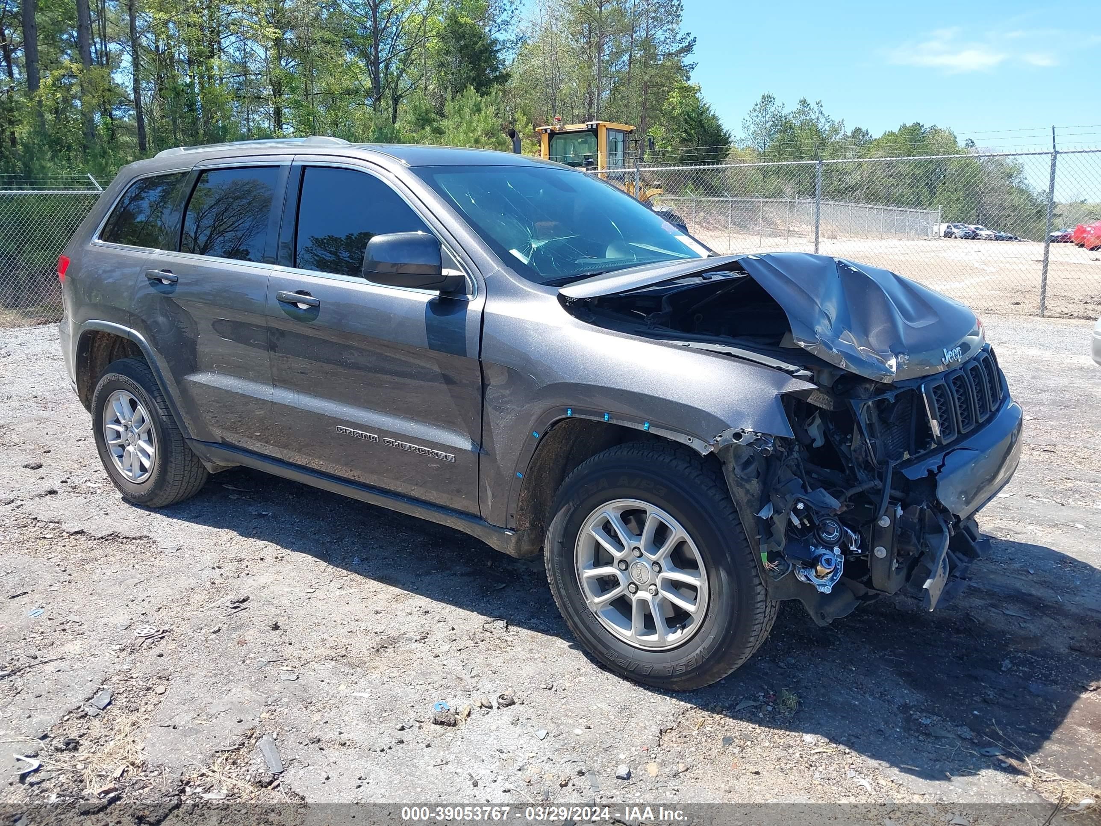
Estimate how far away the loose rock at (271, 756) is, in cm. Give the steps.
Opposite edges: (264, 735), (276, 773)
True size ≈ 13.4 cm
Size in pixels = √((276 - 264)² + (773 - 735)²) = 40 px
Focal length ≈ 850 px
Distance = focal length · true size / size in pixels = 850 · 13.4 / 40 = 284.8 cm
